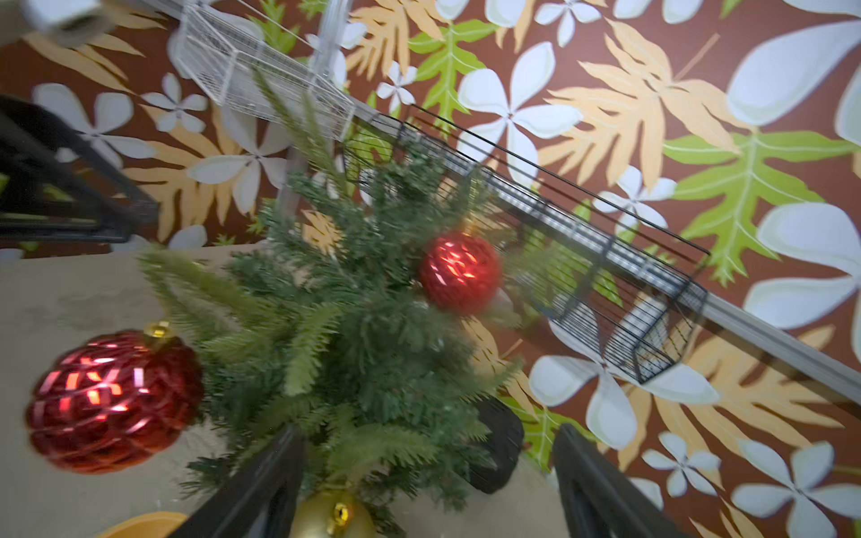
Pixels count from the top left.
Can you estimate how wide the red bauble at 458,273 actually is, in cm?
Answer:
Somewhere near 5.1 centimeters.
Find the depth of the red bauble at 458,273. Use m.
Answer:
Around 0.184 meters.
